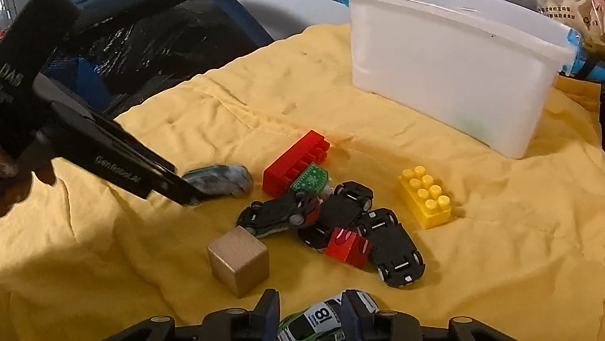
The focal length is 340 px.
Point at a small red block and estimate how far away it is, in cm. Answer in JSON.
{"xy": [347, 247], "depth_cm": 20.9}
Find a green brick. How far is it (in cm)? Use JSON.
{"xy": [310, 179], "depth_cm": 25.7}
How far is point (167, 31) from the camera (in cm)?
80.2
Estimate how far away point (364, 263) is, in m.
0.217
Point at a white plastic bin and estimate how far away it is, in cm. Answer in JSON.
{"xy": [448, 60], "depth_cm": 29.0}
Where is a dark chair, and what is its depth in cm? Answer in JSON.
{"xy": [141, 32], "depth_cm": 77.2}
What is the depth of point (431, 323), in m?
0.189
